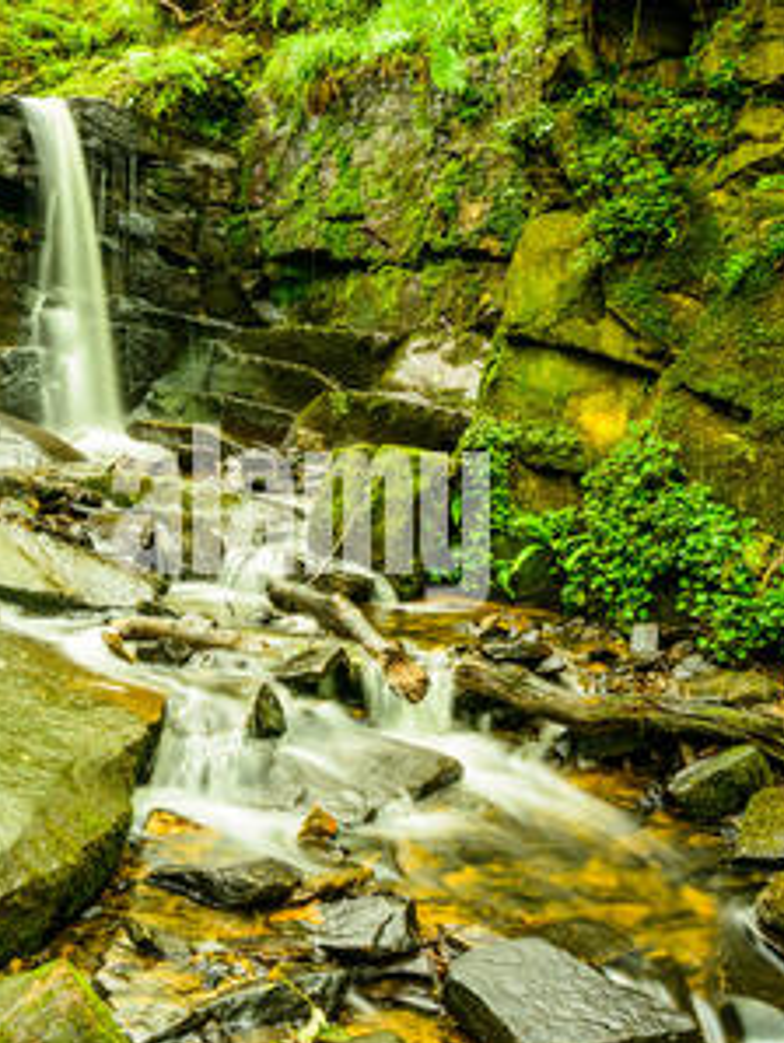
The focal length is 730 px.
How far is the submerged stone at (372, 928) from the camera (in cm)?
264.1
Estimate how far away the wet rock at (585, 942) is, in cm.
282.3
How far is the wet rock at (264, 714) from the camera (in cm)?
430.5
